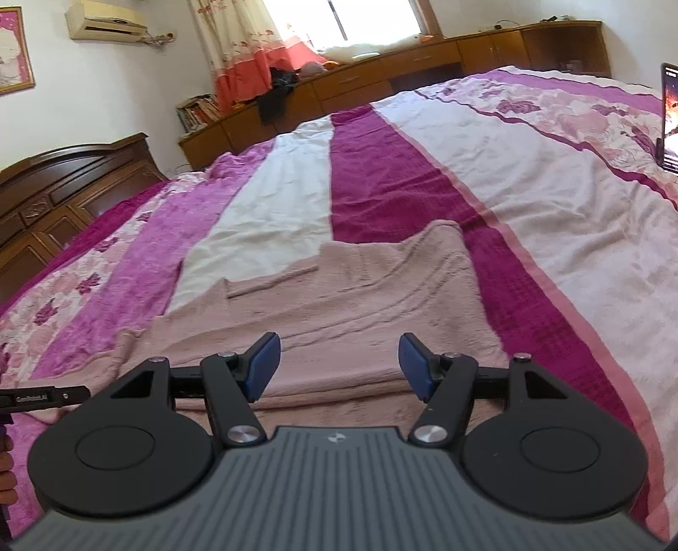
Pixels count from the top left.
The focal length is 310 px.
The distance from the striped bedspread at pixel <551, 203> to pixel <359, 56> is 2388 millimetres.
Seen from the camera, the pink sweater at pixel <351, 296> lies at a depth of 307 millimetres.
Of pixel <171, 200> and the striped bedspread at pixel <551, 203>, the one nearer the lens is the striped bedspread at pixel <551, 203>.
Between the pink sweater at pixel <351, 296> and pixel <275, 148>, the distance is 1133 millimetres.
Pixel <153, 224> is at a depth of 871 millimetres.
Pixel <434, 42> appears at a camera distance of 1889 millimetres.
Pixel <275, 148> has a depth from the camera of 1272 millimetres.
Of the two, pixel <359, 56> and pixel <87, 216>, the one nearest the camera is pixel <87, 216>.
